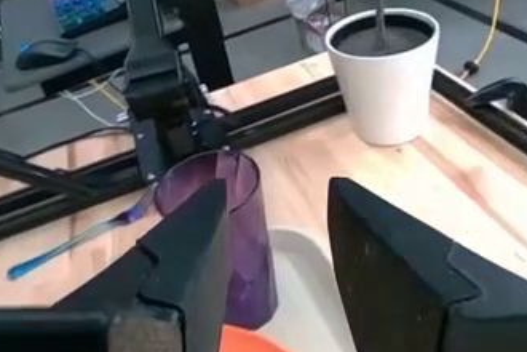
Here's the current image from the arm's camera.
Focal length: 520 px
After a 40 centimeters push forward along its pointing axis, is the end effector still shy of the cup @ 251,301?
no
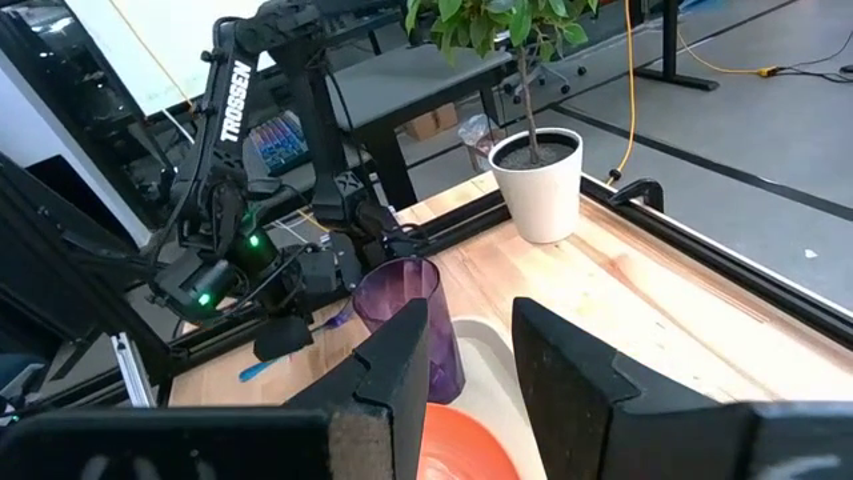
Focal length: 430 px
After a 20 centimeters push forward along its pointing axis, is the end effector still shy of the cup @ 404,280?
yes
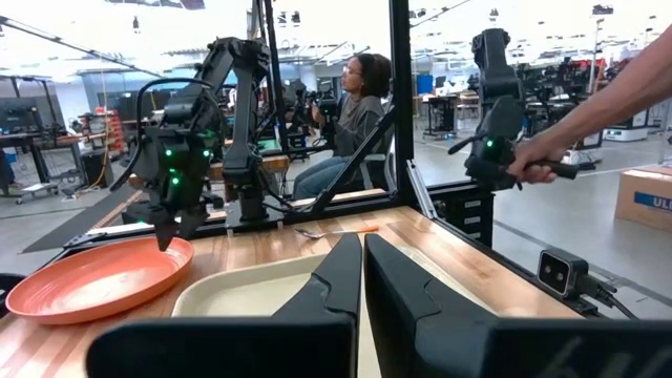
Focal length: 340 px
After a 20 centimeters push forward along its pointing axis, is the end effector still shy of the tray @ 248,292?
yes
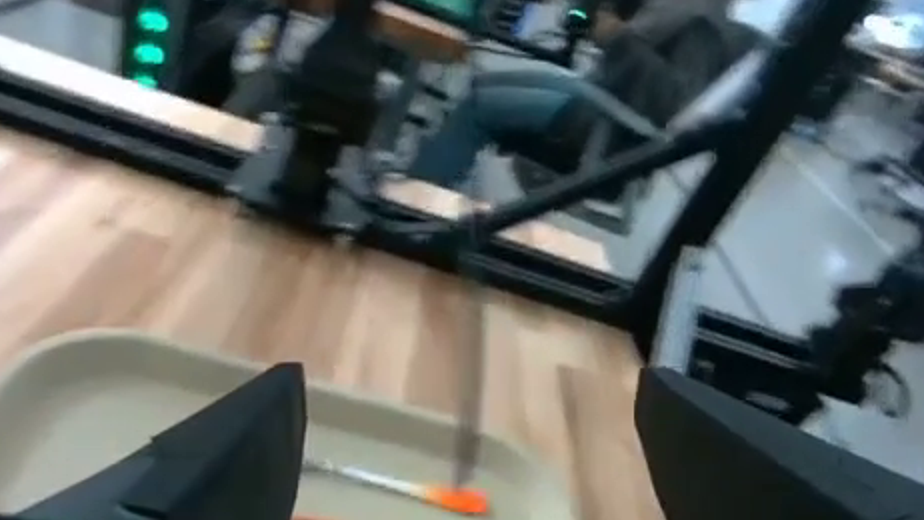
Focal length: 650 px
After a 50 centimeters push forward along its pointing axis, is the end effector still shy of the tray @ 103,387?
no
